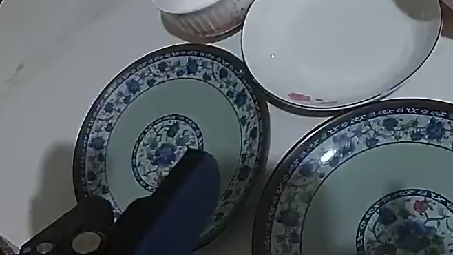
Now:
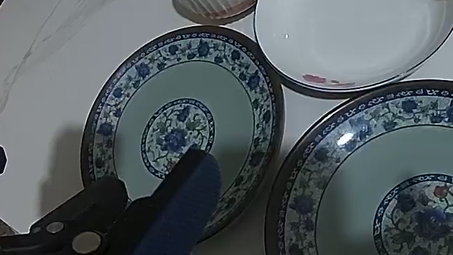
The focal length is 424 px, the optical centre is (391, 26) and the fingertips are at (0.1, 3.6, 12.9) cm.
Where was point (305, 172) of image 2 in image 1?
[290, 187]
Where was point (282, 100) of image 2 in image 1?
[268, 117]
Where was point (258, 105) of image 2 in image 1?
[246, 122]
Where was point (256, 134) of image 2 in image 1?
[243, 149]
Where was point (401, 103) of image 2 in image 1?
[382, 120]
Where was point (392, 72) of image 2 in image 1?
[373, 91]
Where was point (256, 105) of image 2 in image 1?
[243, 122]
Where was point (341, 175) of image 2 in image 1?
[324, 190]
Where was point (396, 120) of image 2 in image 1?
[377, 137]
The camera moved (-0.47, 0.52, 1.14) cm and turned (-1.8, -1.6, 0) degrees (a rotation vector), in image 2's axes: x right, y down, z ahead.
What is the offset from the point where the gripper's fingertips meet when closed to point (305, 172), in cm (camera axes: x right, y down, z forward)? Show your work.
In image 1: (290, 187)
Lens distortion: too large to triangulate
Depth ≈ 26.5 cm
Right of the camera ≈ -5.7 cm
Down from the camera ≈ 9.7 cm
From the fingertips = (right, down, depth) - fingertips = (-5.7, 9.7, 26.5) - (0.1, 3.6, 12.9) = (-5.8, 6.1, 13.6) cm
Is that point where the fingertips would close? no
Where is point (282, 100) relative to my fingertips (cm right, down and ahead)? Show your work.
In image 1: (268, 117)
Lens distortion: small
With the camera's turn undone = (268, 117) rotated by (1.8, 1.6, 0) degrees = (281, 103)
Parallax in y = 103 - 100 = 3 px, too small to triangulate
Depth ≈ 29.5 cm
Right of the camera ≈ -7.8 cm
Down from the camera ≈ 5.3 cm
From the fingertips = (right, down, depth) - fingertips = (-7.8, 5.3, 29.5) - (0.1, 3.6, 12.9) = (-7.9, 1.7, 16.6) cm
Is that point where the fingertips would close? no
